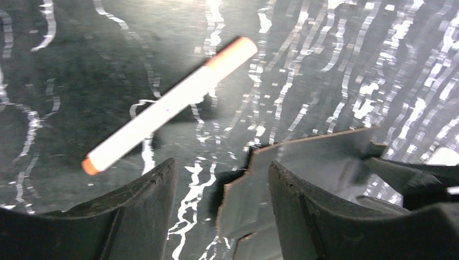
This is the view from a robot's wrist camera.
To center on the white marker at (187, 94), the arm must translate left.
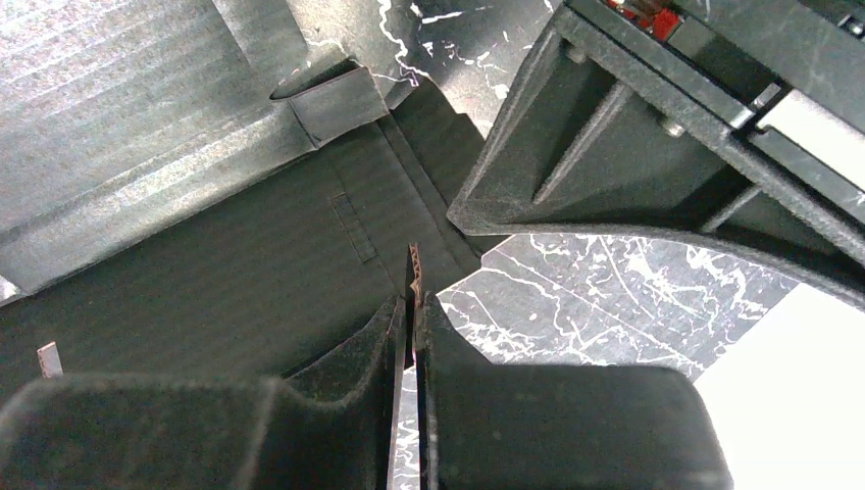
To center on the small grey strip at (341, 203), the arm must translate left.
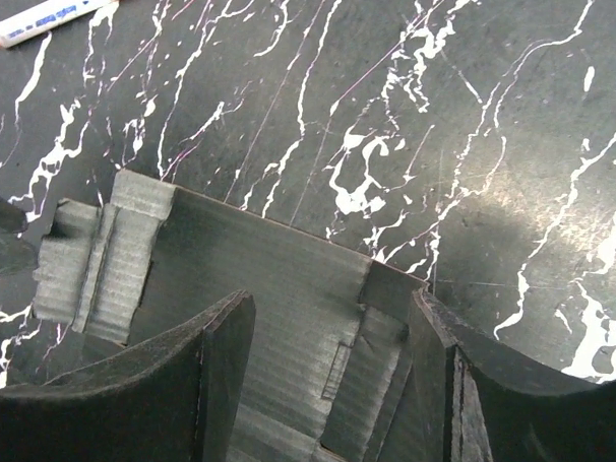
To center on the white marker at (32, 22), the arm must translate left.
